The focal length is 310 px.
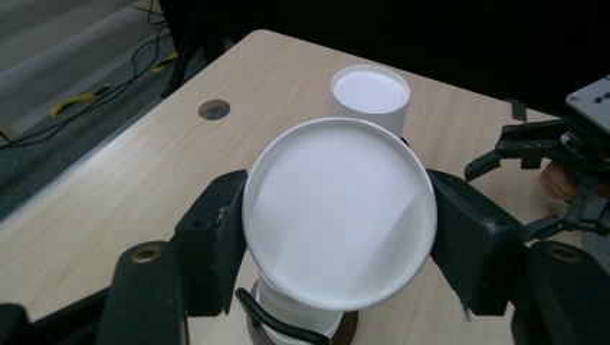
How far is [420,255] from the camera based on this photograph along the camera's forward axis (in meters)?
0.08

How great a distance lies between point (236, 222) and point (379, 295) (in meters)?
0.04

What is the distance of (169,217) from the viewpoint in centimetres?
36.7

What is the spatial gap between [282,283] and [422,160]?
38.8 centimetres

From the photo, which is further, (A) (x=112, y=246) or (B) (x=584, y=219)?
(A) (x=112, y=246)

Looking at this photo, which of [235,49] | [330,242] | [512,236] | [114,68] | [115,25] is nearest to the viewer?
[512,236]

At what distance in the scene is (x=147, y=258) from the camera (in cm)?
6.5

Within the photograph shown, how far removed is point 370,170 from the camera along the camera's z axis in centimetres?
9.0

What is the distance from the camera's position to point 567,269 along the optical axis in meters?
0.06

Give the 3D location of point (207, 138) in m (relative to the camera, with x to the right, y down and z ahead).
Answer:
(-0.140, -0.049, 0.447)

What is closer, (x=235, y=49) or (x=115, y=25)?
(x=235, y=49)

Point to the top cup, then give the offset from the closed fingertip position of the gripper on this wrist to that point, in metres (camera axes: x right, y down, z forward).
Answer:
[338,216], offset (0.000, 0.005, -0.025)

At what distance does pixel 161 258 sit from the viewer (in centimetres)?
6.4

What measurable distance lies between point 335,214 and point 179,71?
1.54 metres

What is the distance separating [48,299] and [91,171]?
163 millimetres

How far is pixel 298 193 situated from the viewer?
90 mm

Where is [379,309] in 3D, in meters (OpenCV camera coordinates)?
(0.073, 0.136, 0.310)

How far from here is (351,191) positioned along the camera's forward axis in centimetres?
8.9
